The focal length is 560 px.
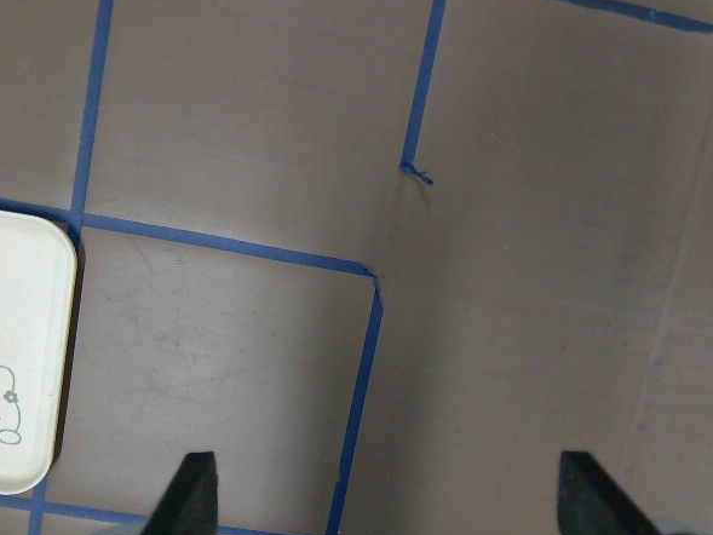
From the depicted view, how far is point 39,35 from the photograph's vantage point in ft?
1.320

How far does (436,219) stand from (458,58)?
12.4 cm

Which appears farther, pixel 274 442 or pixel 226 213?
pixel 274 442

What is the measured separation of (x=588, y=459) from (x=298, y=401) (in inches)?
13.36

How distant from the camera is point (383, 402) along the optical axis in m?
0.464

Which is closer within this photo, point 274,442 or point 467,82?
point 467,82

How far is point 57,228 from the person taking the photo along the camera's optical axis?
1.364ft

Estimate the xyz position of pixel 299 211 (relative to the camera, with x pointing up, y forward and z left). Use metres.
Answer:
(0.044, 0.436, 0.044)

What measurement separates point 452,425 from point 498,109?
260 mm

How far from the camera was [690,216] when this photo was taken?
0.465 m

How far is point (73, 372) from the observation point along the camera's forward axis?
43.9 cm

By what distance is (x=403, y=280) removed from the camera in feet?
1.480

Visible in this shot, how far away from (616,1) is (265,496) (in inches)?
19.12

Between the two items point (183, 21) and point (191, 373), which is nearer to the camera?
point (183, 21)

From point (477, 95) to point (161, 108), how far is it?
0.241 metres

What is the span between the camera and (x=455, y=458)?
18.78 inches

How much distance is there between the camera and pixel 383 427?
0.468m

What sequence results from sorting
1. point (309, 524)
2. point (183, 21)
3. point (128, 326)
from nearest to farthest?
point (183, 21)
point (128, 326)
point (309, 524)

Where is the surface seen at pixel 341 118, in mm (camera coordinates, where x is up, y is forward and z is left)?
(115, 429, 11)

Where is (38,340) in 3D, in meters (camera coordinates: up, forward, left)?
(-0.057, 0.431, 0.246)

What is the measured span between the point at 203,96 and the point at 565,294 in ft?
1.073

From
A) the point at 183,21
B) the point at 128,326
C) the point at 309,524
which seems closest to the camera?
the point at 183,21

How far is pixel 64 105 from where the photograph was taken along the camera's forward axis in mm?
411
